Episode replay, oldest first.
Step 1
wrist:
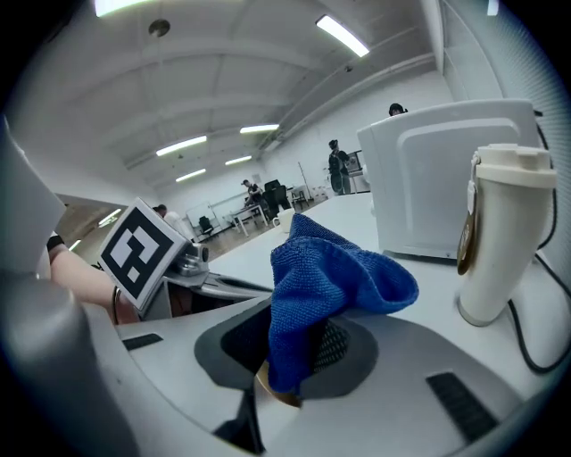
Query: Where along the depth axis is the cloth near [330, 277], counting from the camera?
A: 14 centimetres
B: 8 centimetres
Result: B
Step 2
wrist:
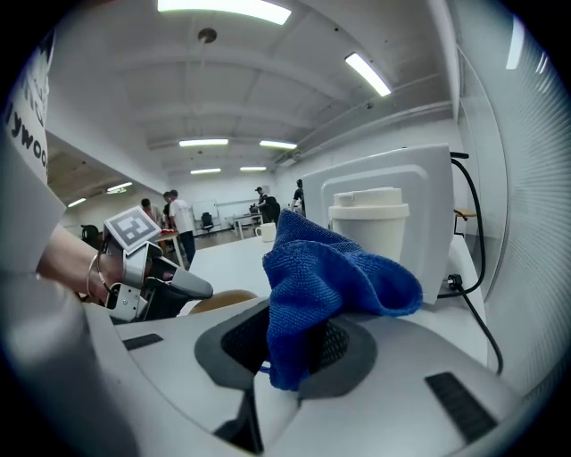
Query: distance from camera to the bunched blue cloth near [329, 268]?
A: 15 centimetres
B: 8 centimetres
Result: B
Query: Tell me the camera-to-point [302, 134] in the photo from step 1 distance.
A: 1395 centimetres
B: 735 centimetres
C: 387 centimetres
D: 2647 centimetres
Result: C
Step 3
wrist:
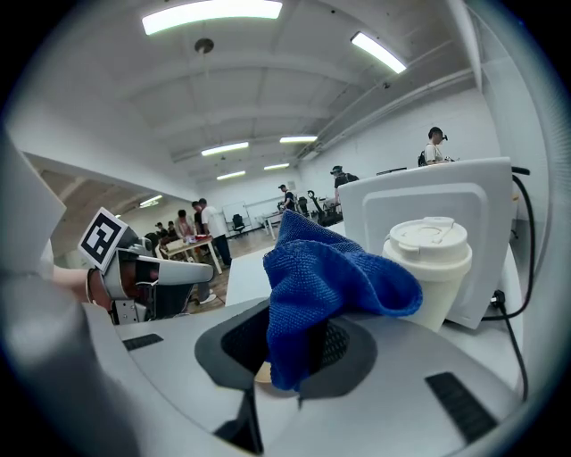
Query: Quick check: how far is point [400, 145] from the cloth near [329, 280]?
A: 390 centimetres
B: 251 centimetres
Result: A
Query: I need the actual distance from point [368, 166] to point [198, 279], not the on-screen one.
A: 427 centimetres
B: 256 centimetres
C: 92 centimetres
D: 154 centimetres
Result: A
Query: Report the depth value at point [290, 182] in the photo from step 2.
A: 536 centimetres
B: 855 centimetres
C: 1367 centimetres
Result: A
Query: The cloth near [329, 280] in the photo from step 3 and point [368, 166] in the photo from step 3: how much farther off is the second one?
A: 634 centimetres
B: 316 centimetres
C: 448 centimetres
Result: B
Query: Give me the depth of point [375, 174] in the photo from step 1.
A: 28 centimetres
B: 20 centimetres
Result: B
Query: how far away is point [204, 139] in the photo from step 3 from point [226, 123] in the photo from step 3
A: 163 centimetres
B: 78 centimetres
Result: B
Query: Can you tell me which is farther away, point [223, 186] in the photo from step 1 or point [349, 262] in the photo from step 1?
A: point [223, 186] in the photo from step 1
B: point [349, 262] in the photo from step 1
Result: A
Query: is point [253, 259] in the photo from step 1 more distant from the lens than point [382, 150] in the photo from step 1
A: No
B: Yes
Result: B
